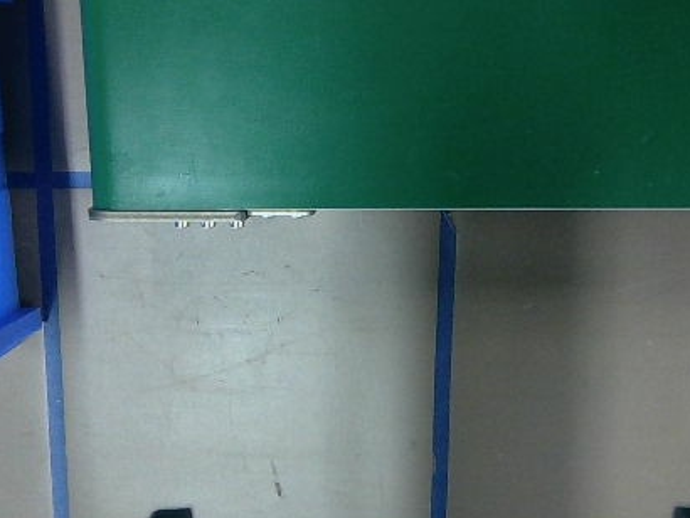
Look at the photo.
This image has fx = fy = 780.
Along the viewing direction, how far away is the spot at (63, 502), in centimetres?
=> 51.4
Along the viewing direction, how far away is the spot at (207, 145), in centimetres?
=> 39.7
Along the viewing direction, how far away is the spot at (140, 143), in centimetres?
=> 39.8
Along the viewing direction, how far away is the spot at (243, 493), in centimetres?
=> 50.7
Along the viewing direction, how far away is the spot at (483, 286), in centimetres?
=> 47.2
